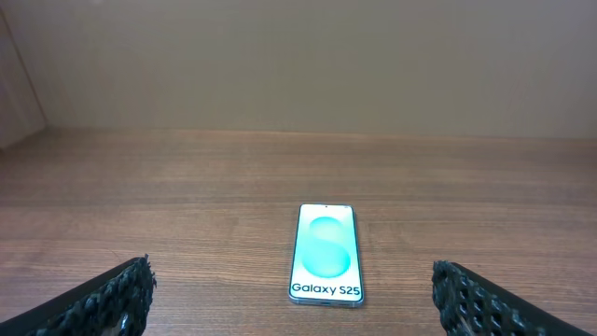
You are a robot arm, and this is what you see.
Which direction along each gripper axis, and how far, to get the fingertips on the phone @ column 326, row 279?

Right by 2.8 cm; down by 15.4 cm; forward by 14.7 cm

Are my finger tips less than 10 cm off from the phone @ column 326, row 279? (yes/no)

No

